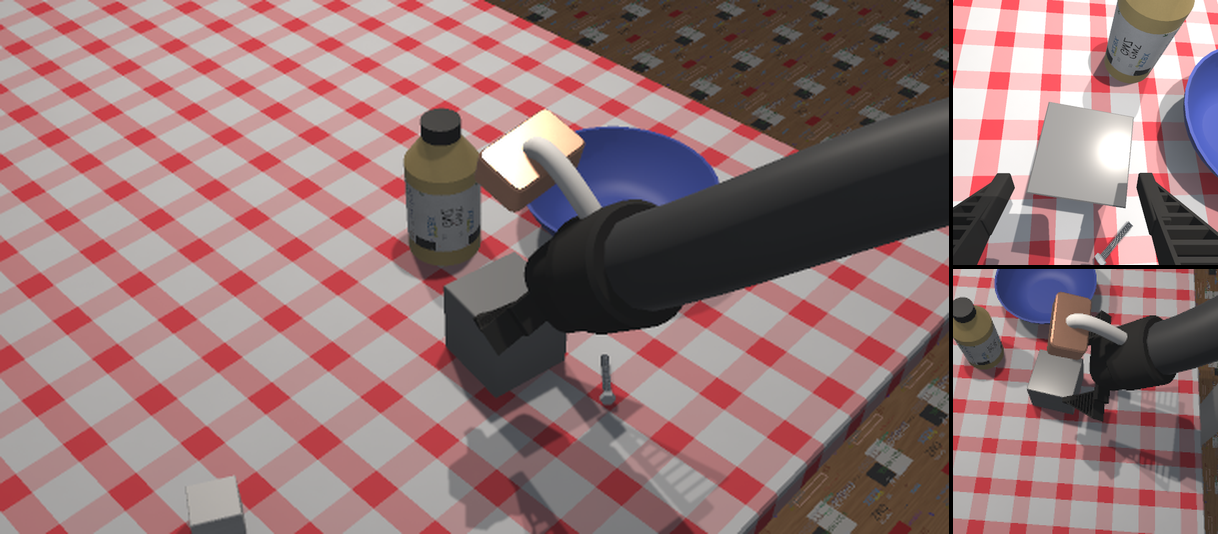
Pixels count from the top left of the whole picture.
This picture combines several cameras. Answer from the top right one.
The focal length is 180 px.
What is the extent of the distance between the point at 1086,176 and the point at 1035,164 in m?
0.03

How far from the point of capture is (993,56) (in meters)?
0.20

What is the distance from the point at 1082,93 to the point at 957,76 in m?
0.14

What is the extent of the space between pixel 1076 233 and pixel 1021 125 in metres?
0.12

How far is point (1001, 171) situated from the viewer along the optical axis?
16.9 centimetres

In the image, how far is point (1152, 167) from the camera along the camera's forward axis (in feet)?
0.58

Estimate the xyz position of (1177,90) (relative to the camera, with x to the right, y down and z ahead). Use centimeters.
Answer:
(11.0, -4.9, 20.5)

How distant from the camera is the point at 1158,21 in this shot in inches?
4.93

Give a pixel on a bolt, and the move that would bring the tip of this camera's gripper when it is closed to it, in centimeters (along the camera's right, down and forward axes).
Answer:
(1112,245), offset (2.9, 7.1, 5.6)

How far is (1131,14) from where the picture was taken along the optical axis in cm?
13.1

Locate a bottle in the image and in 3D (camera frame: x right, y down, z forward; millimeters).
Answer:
(1142, 35), at (46, -78, 139)

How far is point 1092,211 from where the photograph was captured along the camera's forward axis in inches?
6.42

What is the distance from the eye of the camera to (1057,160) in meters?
0.11

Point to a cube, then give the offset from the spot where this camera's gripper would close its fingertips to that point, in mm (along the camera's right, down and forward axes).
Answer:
(1082, 156), offset (4, -10, 21)

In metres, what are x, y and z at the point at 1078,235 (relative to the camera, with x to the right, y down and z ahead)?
(-0.006, 0.092, 0.157)

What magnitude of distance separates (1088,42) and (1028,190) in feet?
0.61

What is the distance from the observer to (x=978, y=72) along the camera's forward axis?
197mm

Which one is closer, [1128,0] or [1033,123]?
[1128,0]
